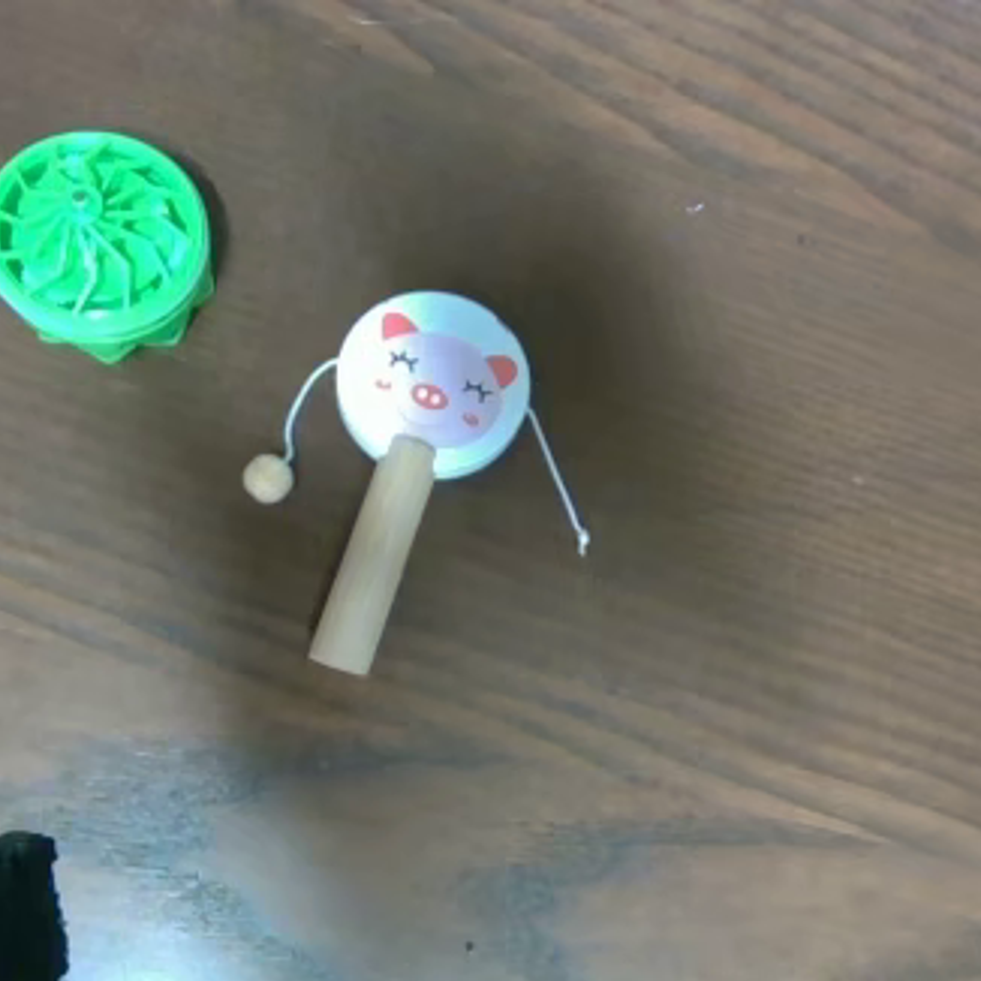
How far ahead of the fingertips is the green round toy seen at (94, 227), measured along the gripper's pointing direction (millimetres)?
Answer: Measured along the approach axis, the fingertips are short of the green round toy seen at (94, 227) by 164 millimetres.
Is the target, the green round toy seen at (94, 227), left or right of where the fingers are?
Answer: The green round toy seen at (94, 227) is positioned to the gripper's left.
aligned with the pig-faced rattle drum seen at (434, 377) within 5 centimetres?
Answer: yes
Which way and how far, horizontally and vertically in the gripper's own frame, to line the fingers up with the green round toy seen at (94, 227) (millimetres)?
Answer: To line the gripper up with the green round toy seen at (94, 227) in its own frame, it should move 97 millimetres to the left and 39 millimetres up.
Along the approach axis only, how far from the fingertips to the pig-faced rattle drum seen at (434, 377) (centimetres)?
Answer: Along the gripper's pointing direction, the pig-faced rattle drum seen at (434, 377) lies ahead of the fingertips by 17.3 centimetres.
